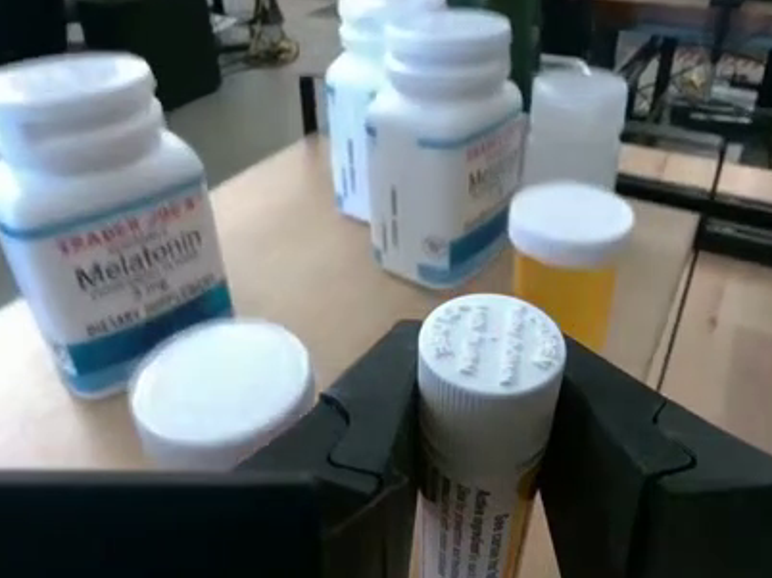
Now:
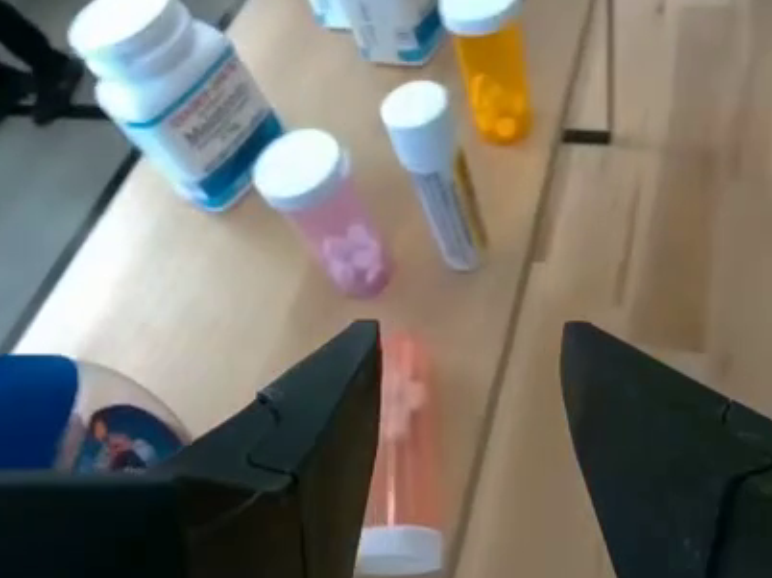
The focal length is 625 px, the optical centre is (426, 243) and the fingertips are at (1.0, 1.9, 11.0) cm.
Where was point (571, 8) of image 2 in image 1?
[655, 282]
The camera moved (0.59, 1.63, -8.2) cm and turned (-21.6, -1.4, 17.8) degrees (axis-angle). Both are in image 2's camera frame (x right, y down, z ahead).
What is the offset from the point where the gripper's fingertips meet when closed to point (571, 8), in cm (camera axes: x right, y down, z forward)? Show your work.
Match in image 1: (655, 282)
Lens distortion: small
Without the rotation = (655, 282) rotated by (21.6, 1.4, -17.8) degrees = (652, -40)
Shift in x = 652 - 571 = 81 px
Pixels from centre = 652 - 426 = 226 px
Depth = (focal length * move right - pixels from centre * move ahead) / shift = (625 * 0.59 - 226 * (-8.2)) / 81 = (368.75 - (-1853.2)) / 81 = 2221.95 / 81 = 27.4 cm
Right of the camera = (x - centre x) * depth / focal length = (571 - 426) * 27.4 / 625 = 6.4 cm
Down from the camera = (y - centre y) * depth / focal length = (8 - 243) * 27.4 / 625 = -10.3 cm
Offset = (right, down, depth) - fingertips = (6.4, -10.3, 27.4) - (1.0, 1.9, 11.0) = (5.4, -12.2, 16.4) cm
Between the fingers? no
